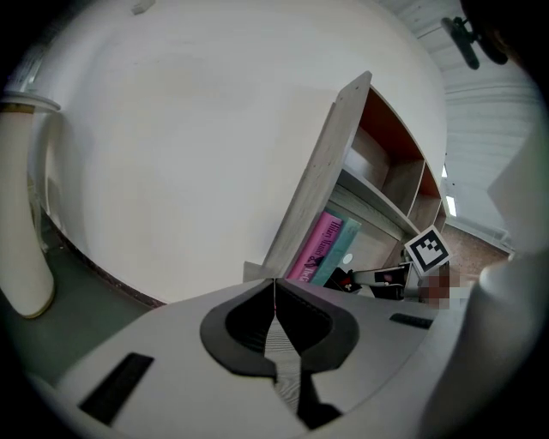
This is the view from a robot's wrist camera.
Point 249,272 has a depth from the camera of 0.359 m.
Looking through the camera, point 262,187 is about 0.329 m away.
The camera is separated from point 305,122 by 0.292 m.
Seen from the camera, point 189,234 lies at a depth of 0.334 m.
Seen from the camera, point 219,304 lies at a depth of 0.064 m.
